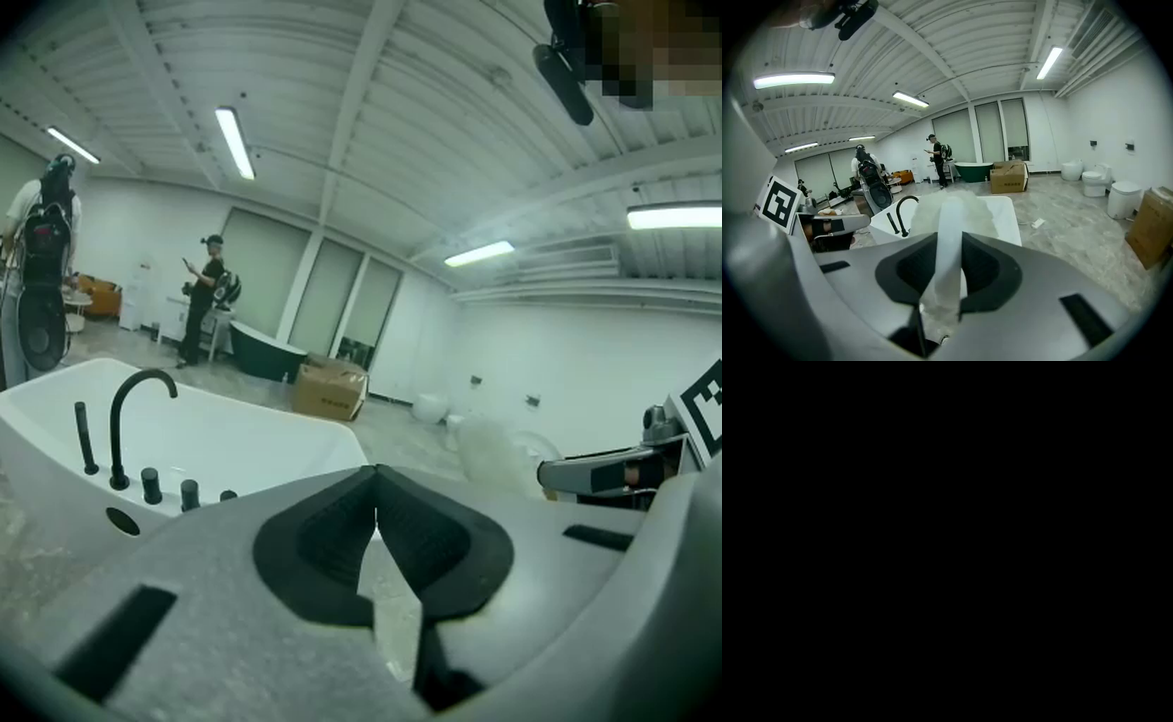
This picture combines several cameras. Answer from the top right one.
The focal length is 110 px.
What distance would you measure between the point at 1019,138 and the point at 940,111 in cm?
294.9

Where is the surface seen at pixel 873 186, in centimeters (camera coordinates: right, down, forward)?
(-118.5, 7.0, 146.0)

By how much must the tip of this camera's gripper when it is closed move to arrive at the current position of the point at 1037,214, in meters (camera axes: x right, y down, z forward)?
(1.356, 0.450, 1.215)

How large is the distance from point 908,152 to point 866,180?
3703 millimetres

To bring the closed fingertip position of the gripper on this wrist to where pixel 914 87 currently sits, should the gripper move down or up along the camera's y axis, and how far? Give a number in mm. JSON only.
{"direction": "up", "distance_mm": 2347}

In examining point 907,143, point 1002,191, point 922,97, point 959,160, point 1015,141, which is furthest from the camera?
point 907,143

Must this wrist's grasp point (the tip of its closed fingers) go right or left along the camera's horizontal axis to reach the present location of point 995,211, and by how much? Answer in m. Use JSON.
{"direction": "right", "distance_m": 0.493}

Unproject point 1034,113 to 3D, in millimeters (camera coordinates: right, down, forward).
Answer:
(2616, -2100, 2413)

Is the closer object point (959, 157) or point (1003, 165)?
point (1003, 165)

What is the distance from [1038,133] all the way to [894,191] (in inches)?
208.98

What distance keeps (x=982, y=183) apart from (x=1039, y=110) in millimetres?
2954

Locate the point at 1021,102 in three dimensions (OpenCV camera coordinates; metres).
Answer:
(2.269, -2.520, 2.519)

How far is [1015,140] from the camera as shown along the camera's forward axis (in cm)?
300.2

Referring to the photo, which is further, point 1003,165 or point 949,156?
point 949,156

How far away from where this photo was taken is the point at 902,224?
0.699 meters

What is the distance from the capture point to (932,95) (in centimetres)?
263.7

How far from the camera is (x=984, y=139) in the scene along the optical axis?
342.8 centimetres

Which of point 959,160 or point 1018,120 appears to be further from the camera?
point 959,160

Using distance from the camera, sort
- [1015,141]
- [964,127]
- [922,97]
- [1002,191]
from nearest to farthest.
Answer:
1. [1002,191]
2. [922,97]
3. [1015,141]
4. [964,127]

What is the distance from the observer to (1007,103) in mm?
2718

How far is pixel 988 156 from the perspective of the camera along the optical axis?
354.4 centimetres

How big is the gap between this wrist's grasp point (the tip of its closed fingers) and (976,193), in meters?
2.498

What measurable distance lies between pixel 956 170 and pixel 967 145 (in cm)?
101.0

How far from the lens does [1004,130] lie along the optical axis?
2.993 meters

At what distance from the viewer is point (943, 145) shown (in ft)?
10.045

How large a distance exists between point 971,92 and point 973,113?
68.5 centimetres

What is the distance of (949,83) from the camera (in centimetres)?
217.2
